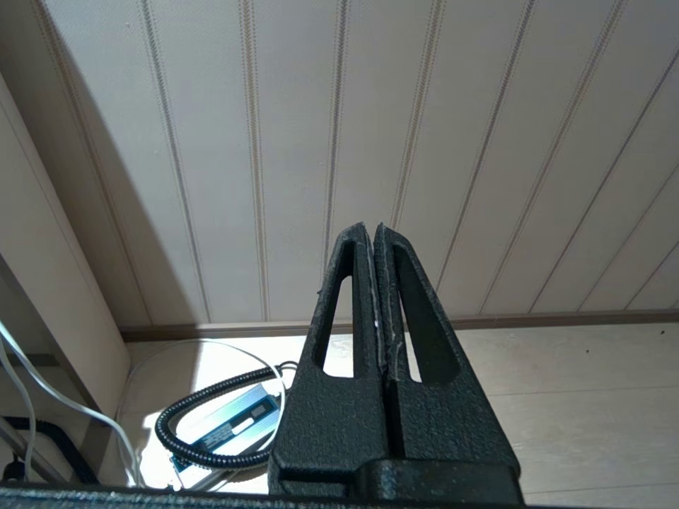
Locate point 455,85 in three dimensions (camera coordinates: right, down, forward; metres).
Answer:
(0.146, -0.214, 0.583)

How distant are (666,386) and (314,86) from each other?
795 mm

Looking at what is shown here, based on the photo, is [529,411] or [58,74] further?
[529,411]

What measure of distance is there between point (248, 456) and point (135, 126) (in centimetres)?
53.9

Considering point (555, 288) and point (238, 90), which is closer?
point (238, 90)

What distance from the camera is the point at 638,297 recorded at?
2.897ft

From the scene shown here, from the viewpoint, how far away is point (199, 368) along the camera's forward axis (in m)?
0.913

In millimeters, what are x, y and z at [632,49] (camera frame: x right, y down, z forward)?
(344, -241, 541)

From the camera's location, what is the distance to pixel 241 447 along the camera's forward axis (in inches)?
29.73

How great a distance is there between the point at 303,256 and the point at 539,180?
40.3 centimetres

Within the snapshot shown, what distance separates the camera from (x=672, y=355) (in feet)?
2.830

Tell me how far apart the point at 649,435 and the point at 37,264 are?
96.7 centimetres

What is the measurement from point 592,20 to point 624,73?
0.086 metres

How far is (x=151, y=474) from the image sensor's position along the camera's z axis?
75.0cm

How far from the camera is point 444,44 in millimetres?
546

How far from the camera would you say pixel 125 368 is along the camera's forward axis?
887mm

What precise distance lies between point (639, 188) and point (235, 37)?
2.011 ft

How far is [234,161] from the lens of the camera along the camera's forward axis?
67.4cm

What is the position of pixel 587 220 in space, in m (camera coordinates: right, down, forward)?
(0.397, -0.054, 0.741)

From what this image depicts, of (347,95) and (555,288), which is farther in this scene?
(555,288)

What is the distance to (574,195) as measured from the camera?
70.3 centimetres
